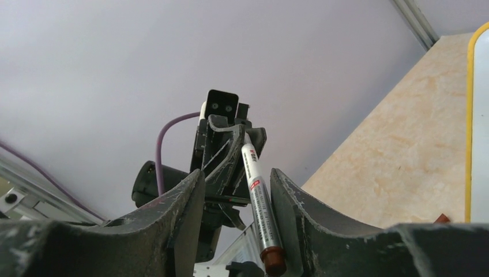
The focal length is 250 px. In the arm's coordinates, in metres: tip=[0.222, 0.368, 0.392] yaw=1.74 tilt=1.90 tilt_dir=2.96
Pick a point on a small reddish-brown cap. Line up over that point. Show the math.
Small reddish-brown cap: pixel (272, 255)
Spot straight below the gripper: (247, 182)
Gap right in the picture ≈ 0.005 m
Gap up in the picture ≈ -0.054 m
Picture right, in the arm's axes = (cos(yaw), sin(yaw)) = (cos(1.74), sin(1.74)) = (-0.168, 0.986)
Picture up, in the arm's axes = (-sin(yaw), cos(yaw)) = (-0.986, -0.168)
Move = gap right × picture right + gap up × picture up = 0.005 × (-0.168, 0.986) + (-0.054) × (-0.986, -0.168) = (0.052, 0.014) m
Goal = tip + move = (0.222, 0.368) + (0.052, 0.014) = (0.274, 0.382) m
Length of the move = √(0.052² + 0.014²) = 0.054 m
Lined up before the move (within 0.02 m)? 0.054 ≥ 0.02, so no
